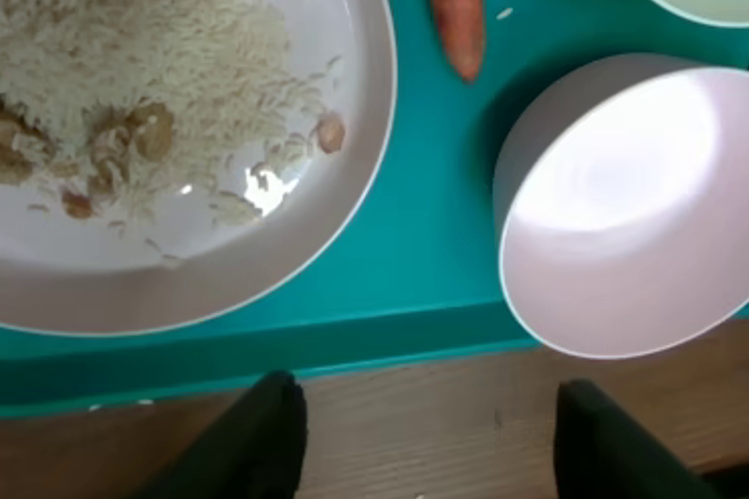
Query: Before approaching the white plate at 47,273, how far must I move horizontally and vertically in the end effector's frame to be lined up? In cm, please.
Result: 13.6 cm left, 6.2 cm down
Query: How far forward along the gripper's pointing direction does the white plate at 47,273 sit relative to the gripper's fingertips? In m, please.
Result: about 0.120 m
